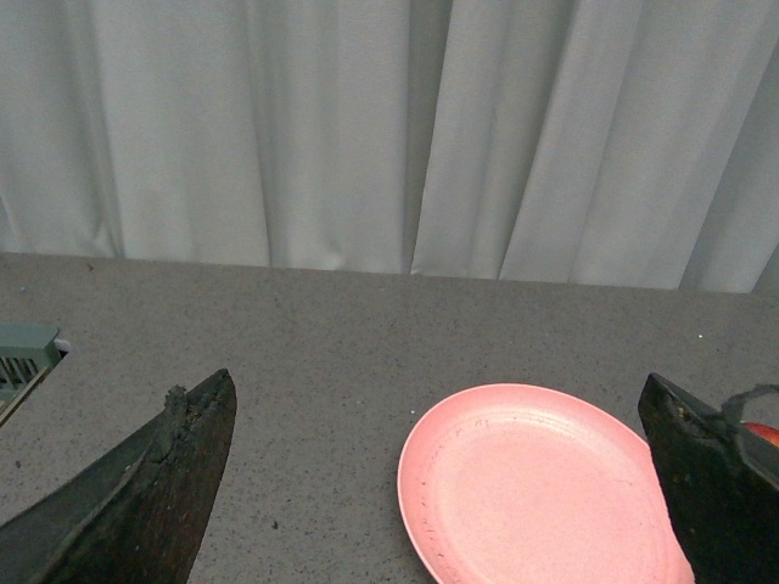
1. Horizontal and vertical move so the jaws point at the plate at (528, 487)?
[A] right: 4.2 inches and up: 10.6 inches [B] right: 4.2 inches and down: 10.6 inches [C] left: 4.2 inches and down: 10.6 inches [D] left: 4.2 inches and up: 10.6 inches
[B] right: 4.2 inches and down: 10.6 inches
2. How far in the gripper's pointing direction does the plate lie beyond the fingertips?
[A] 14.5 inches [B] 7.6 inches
[B] 7.6 inches
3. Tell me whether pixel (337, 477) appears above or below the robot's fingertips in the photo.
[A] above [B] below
[B] below
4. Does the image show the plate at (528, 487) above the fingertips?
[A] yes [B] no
[B] no
